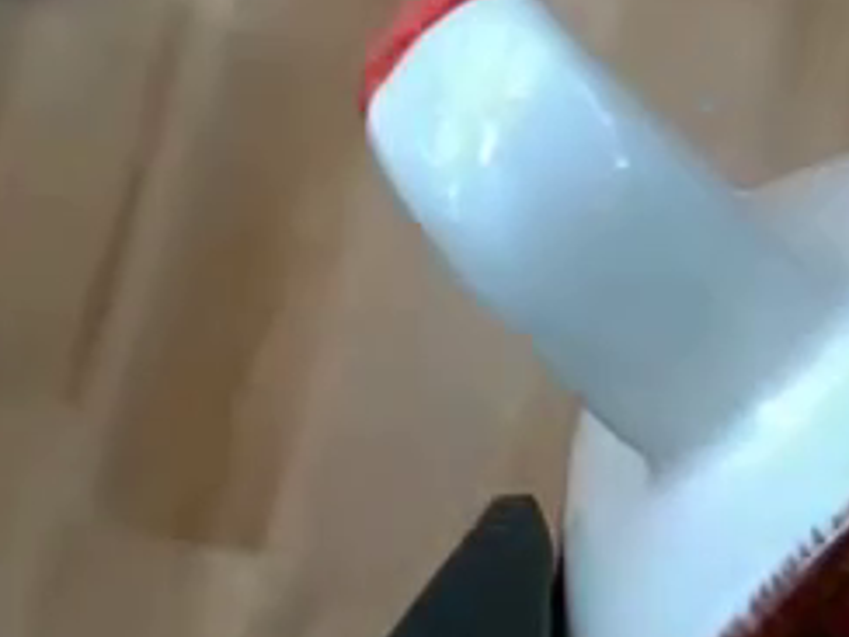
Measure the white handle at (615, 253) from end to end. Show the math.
Real span ≈ 3.2 cm
Endpoints: (389, 42), (763, 391)
Span in pixels = √((763 - 389)² + (391 - 42)²) = 512 px
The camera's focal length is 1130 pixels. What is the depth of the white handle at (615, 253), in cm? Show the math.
Distance = focal length × real span / span in pixels = 1130 × 3.2 / 512 = 7.1 cm
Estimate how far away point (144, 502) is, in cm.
23.1
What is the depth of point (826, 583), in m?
0.06
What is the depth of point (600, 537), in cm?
8.0
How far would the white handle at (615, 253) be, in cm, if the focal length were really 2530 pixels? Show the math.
Distance = focal length × real span / span in pixels = 2530 × 3.2 / 512 = 15.8 cm
